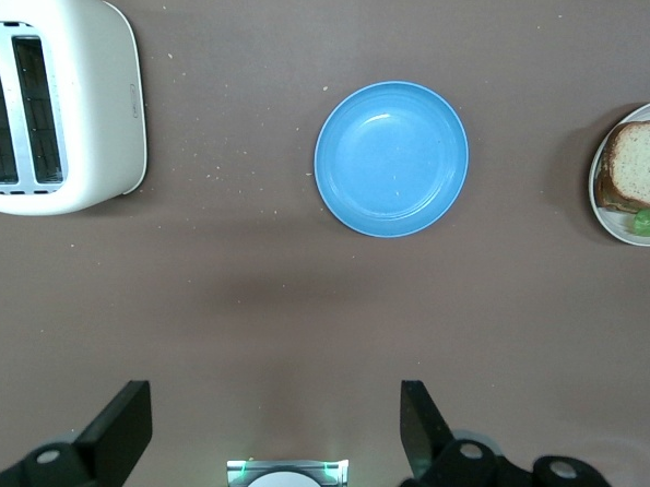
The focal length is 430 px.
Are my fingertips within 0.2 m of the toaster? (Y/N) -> N
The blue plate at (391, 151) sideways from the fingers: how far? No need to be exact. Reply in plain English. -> To line the gripper up with the blue plate, it needs to move 0.12 m to the right.
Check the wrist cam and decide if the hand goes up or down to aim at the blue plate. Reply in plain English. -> In the wrist camera frame, the gripper points at the blue plate by going up.
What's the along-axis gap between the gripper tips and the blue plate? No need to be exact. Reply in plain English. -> Projected onto the approach axis, the distance from the fingertips to the blue plate comes to 0.40 m.
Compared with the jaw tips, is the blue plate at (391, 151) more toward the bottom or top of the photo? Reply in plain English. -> The blue plate at (391, 151) is closer to the top edge than the jaw tips.
